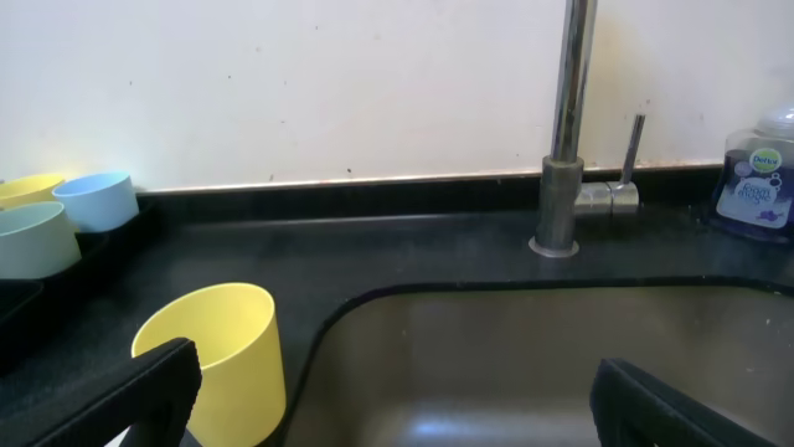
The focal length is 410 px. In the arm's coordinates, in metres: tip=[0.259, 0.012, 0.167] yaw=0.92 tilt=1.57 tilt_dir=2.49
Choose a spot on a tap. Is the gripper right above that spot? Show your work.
Tap: at (565, 137)
Where the gripper would land: below the image
Error right in the image ≈ 0.143 m
Error up in the image ≈ 0.296 m
Image right, in the arm's axes = (cos(yaw), sin(yaw)) = (cos(0.92), sin(0.92)) = (0.606, 0.796)
Image up, in the arm's axes = (-sin(yaw), cos(yaw)) = (-0.796, 0.606)
Move = error right * image right + error up * image up = 0.143 * (0.606, 0.796) + 0.296 * (-0.796, 0.606) = (-0.149, 0.293) m
Goal = tip + move = (0.259, 0.012) + (-0.149, 0.293) = (0.110, 0.305) m
Length of the move = sqrt((-0.149)^2 + 0.293^2) = 0.329 m
Lined up (within 0.02 m)? 0.329 >= 0.02, so no
